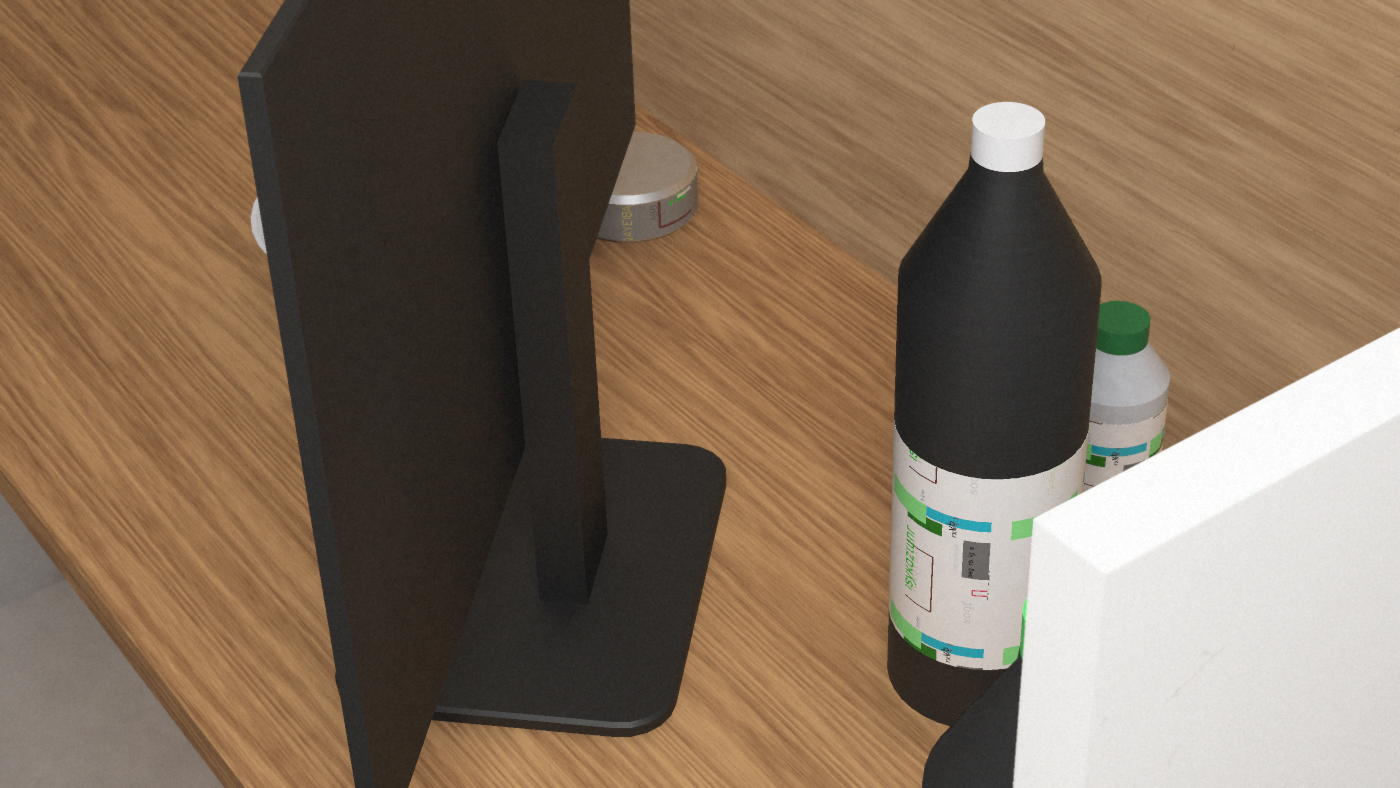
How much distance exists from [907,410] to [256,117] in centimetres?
39.7

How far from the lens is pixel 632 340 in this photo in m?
1.392

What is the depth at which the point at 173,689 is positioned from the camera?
116.8 centimetres

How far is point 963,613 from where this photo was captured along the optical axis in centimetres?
108.6

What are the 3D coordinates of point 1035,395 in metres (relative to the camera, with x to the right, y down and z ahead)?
(0.144, 0.001, 1.010)

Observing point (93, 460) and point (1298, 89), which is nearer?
point (93, 460)

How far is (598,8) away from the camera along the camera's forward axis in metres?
1.248

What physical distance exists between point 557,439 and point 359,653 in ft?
0.883

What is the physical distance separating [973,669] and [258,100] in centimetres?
50.9

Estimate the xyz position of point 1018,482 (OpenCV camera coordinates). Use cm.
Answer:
(14.0, 3.9, 103.7)

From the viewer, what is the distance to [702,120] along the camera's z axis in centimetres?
201.1

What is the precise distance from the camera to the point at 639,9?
6.658 ft

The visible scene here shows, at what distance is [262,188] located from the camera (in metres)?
0.750

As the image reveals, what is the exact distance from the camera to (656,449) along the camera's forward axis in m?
1.292

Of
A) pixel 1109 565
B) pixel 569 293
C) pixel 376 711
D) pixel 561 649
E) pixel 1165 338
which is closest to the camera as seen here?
pixel 1109 565

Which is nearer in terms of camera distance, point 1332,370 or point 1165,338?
point 1332,370

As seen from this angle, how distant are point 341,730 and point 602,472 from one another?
187 mm

